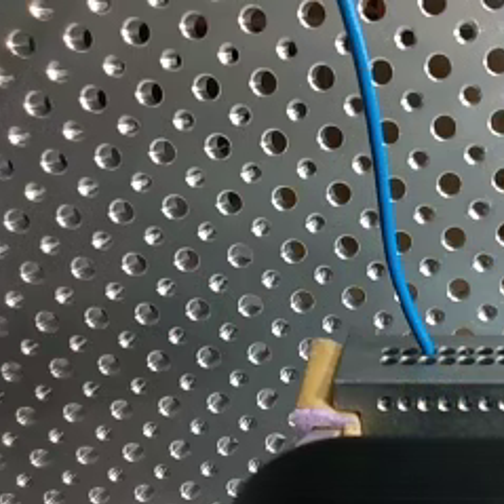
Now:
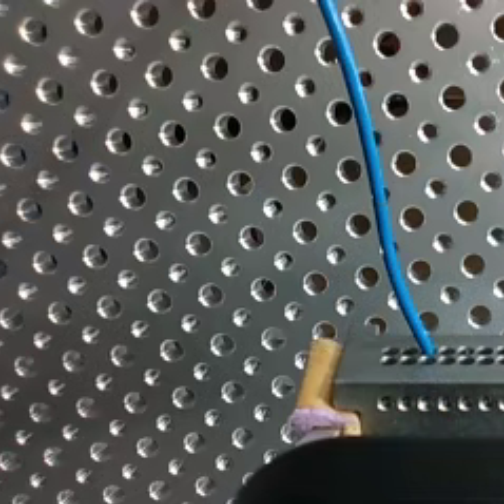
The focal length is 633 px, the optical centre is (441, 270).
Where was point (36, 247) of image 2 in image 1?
[8, 205]
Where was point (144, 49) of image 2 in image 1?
[119, 5]
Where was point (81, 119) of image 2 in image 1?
[53, 74]
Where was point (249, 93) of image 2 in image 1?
[229, 54]
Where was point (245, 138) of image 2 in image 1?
[224, 100]
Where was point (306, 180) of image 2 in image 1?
[286, 145]
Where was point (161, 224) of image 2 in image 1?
[137, 186]
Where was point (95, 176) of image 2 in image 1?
[69, 133]
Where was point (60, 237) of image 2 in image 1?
[32, 195]
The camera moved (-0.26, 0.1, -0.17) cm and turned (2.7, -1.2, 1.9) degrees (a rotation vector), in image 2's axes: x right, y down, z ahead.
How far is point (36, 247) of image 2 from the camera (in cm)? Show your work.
In image 1: (8, 205)
Lens distortion: small
Without the rotation = (8, 205) rotated by (-2.7, 1.2, -1.9) degrees = (27, 250)
Shift in x = 27 - 36 = -9 px, too small to triangulate
Estimated depth ≈ 23.2 cm
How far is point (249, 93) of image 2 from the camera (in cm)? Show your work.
In image 1: (229, 54)
Lens distortion: small
Without the rotation = (229, 54) rotated by (-2.7, 1.2, -1.9) degrees = (240, 95)
Shift in x = 240 - 249 = -9 px, too small to triangulate
Estimated depth ≈ 22.0 cm
